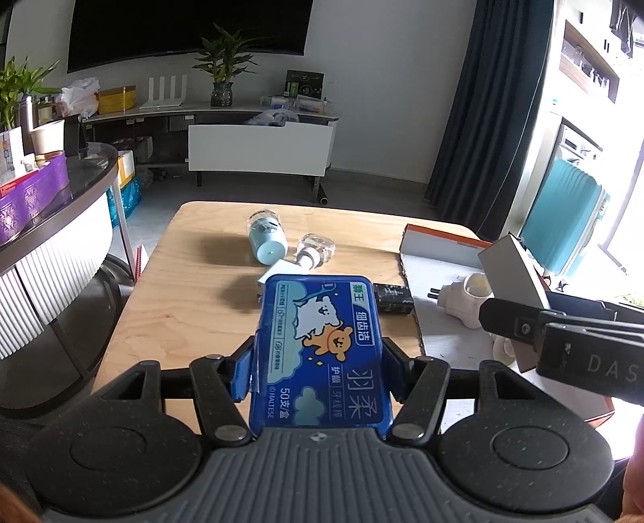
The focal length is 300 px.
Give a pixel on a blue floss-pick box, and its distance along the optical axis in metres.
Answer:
(322, 346), 0.127 metres

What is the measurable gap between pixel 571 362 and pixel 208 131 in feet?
4.139

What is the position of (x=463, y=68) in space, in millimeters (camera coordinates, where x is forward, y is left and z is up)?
(1218, -789, 1144)

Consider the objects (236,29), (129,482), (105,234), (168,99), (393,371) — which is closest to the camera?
(129,482)

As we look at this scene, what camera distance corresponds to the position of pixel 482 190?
4.047 ft

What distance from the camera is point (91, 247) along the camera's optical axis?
0.483m

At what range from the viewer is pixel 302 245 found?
38.1 centimetres

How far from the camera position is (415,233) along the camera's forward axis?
429 millimetres

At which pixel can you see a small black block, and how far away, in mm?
(393, 298), 330 mm

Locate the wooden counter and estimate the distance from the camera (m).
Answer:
[169, 322], 0.277 m

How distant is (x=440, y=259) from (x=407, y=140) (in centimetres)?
141.2

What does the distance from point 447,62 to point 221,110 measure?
1252 mm

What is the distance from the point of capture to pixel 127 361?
229 mm

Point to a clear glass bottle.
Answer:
[318,250]

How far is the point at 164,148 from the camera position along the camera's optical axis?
4.439 ft

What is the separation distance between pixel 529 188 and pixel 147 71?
2231mm

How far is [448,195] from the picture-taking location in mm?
1435

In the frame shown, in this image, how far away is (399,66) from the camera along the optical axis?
129.1cm

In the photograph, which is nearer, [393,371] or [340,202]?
[393,371]

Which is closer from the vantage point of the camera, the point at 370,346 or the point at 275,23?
the point at 370,346

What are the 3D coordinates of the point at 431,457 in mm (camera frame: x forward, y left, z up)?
(51, -23, -38)
